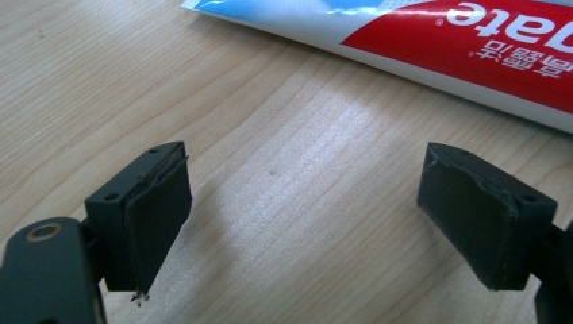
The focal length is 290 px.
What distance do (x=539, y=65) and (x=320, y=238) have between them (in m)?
0.090

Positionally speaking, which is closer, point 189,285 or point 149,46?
point 189,285

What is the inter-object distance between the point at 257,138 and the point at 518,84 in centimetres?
9.4

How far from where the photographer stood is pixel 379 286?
0.098 m

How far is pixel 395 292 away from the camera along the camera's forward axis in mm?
97

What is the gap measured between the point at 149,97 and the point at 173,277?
0.253 ft

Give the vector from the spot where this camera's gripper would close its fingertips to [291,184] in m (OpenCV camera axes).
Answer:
(-0.008, 0.007, 0.001)

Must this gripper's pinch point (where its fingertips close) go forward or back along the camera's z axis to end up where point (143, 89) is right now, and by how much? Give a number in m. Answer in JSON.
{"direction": "forward", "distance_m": 0.019}

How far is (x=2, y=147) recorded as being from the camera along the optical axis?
0.405 feet

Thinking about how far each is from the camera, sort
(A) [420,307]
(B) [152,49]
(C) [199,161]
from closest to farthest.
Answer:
(A) [420,307] < (C) [199,161] < (B) [152,49]

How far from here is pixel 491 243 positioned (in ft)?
0.223

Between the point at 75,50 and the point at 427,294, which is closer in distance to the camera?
the point at 427,294

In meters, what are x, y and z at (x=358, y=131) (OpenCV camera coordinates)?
(0.029, -0.012, 0.119)

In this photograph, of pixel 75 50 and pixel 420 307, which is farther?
pixel 75 50

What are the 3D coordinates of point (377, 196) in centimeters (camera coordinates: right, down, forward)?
(3.4, 1.3, 10.9)

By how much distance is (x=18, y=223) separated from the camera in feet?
0.365

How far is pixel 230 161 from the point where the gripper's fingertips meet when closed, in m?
0.033

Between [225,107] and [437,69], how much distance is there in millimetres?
84

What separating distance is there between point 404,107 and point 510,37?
0.132 ft

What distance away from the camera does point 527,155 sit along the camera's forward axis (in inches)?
4.43

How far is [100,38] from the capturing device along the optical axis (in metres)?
0.143

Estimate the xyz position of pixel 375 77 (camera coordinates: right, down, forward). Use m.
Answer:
(0.039, -0.037, 0.128)

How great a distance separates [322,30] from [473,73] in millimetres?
57

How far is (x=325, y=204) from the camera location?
10.9cm

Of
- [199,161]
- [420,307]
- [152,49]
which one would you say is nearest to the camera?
[420,307]

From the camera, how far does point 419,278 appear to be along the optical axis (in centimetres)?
9.9

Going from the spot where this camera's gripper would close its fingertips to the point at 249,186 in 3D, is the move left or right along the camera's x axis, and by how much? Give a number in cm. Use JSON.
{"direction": "left", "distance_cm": 2.4}
